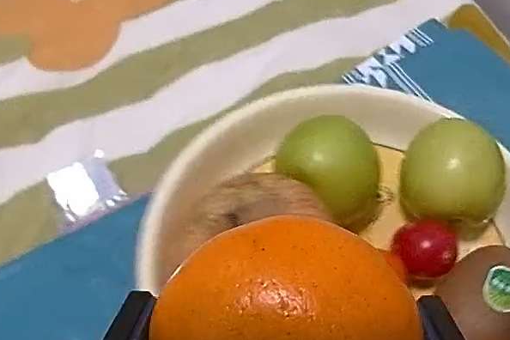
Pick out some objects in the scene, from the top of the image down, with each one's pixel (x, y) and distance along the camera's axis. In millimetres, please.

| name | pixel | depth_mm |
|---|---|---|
| green apple | [333, 155] | 234 |
| green apple | [452, 169] | 237 |
| clear plastic bag | [85, 190] | 499 |
| brown kiwi | [242, 199] | 203 |
| small red fruit | [428, 249] | 229 |

